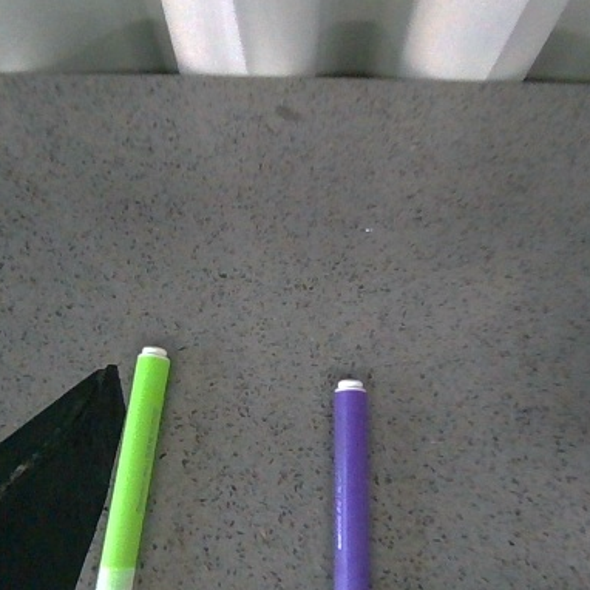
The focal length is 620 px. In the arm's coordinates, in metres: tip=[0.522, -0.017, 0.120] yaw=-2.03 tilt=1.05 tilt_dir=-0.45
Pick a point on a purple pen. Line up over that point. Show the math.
Purple pen: at (349, 491)
Where the gripper would land: (317, 538)
Gap right in the picture ≈ 0.014 m
Gap up in the picture ≈ 0.018 m
Picture right, in the arm's axes = (cos(yaw), sin(yaw)) = (cos(-2.03), sin(-2.03)) = (-0.443, -0.896)
Picture up, in the arm's axes = (-sin(yaw), cos(yaw)) = (0.896, -0.443)
Move = gap right × picture right + gap up × picture up = 0.014 × (-0.443, -0.896) + 0.018 × (0.896, -0.443) = (0.010, -0.021) m
Target = tip + move = (0.522, -0.017) + (0.010, -0.021) = (0.532, -0.038) m
Distance to move = √(0.010² + (-0.021)²) = 0.023 m
Lined up to begin with (within 0.02 m)? 0.023 ≥ 0.02, so no
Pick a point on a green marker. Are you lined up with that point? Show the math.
Green marker: at (133, 481)
Where the gripper would land: (317, 538)
Gap right in the picture ≈ -0.083 m
Gap up in the picture ≈ 0.020 m
Picture right, in the arm's axes = (cos(yaw), sin(yaw)) = (cos(-2.03), sin(-2.03)) = (-0.443, -0.896)
Picture up, in the arm's axes = (-sin(yaw), cos(yaw)) = (0.896, -0.443)
Move = gap right × picture right + gap up × picture up = -0.083 × (-0.443, -0.896) + 0.020 × (0.896, -0.443) = (0.055, 0.066) m
Target = tip + move = (0.522, -0.017) + (0.055, 0.066) = (0.577, 0.049) m
Distance to move = √(0.055² + 0.066²) = 0.086 m
Lined up (within 0.02 m)? 0.086 ≥ 0.02, so no
